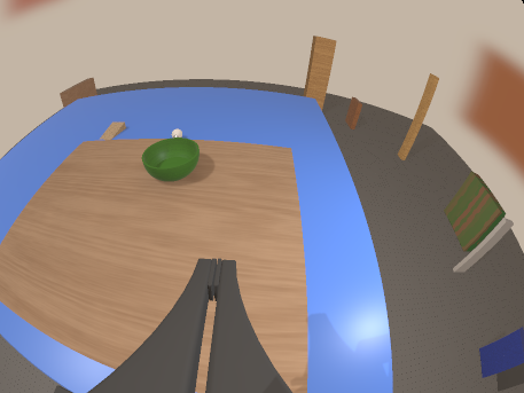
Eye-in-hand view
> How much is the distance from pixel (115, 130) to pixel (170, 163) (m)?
approximately 0.248 m
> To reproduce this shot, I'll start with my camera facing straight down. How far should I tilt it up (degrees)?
approximately 47 deg
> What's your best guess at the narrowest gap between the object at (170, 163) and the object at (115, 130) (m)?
approximately 0.193 m
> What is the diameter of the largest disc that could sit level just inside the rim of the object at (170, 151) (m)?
approximately 0.094 m
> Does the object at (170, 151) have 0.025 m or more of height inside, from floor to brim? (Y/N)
Y
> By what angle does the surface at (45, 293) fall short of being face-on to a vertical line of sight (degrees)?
approximately 0 deg
